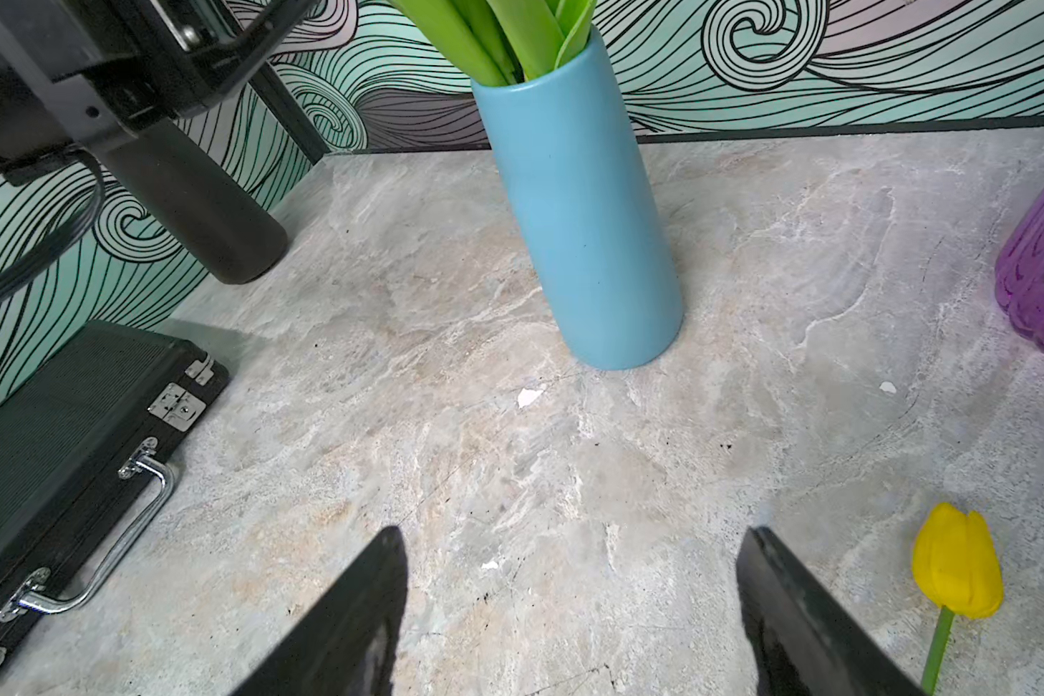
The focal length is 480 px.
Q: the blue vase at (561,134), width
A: 0.083 meters
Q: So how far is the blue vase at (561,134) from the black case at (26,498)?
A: 0.513 meters
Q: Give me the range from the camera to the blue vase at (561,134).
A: 0.247 meters
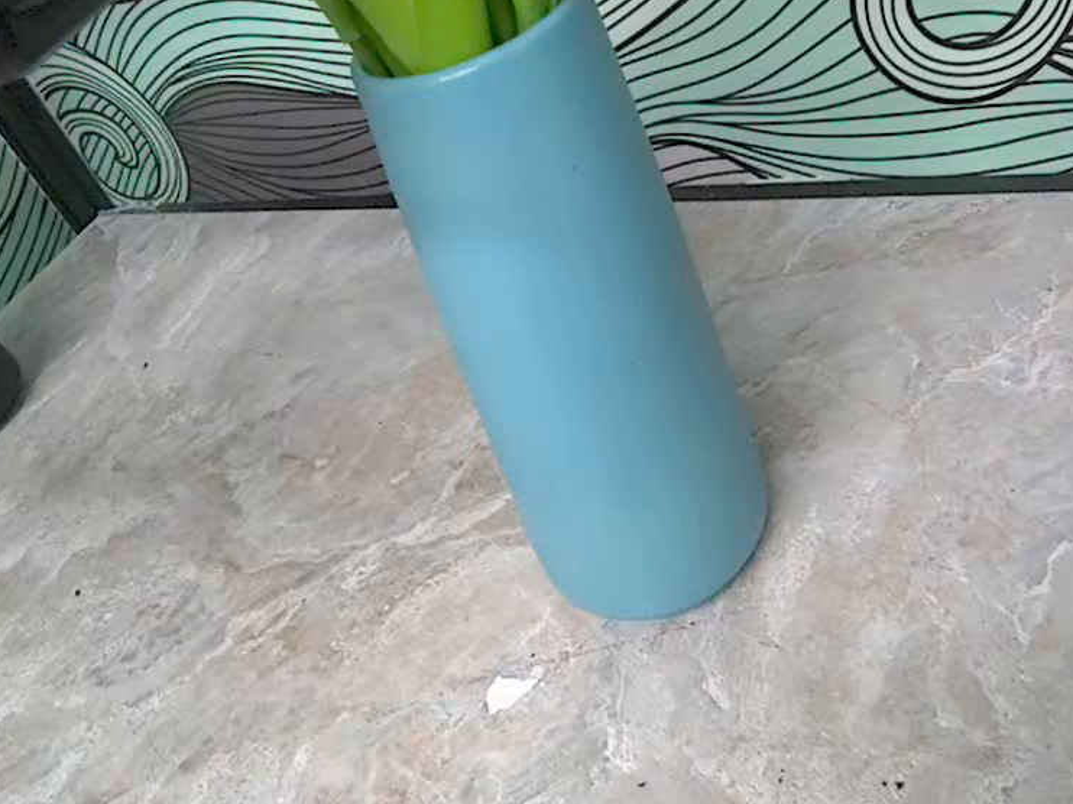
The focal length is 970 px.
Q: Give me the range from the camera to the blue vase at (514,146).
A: 0.265 meters
